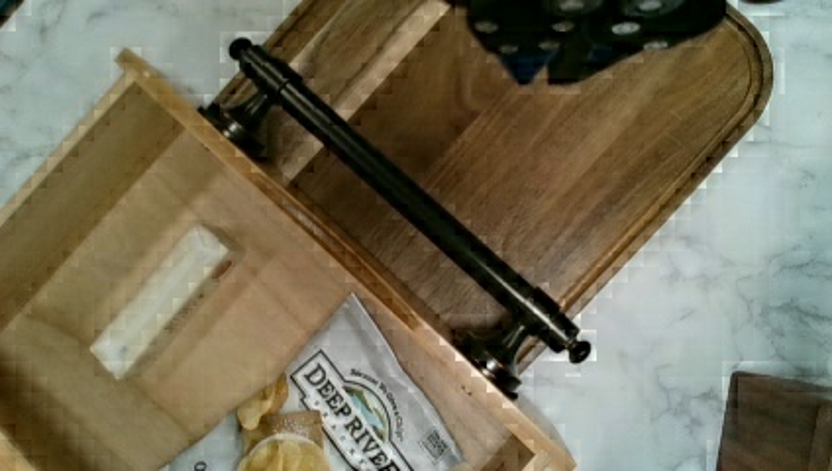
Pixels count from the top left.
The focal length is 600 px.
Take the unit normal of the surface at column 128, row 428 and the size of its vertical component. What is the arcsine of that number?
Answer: Approximately 88°
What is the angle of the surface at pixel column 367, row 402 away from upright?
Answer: Approximately 72°
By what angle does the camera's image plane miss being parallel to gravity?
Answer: Approximately 81°
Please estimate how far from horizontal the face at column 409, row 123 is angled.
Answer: Approximately 1°
